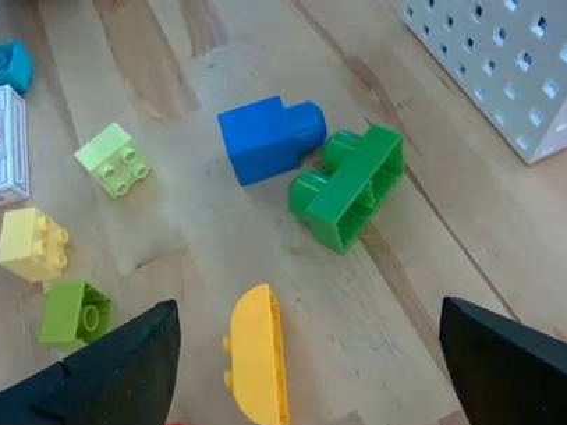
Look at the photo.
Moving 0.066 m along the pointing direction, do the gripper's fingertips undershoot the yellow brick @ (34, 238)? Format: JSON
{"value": true}

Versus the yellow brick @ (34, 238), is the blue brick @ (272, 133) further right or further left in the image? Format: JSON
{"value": "right"}

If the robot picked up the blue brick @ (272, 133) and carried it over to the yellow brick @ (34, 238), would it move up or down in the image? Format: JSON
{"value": "down"}

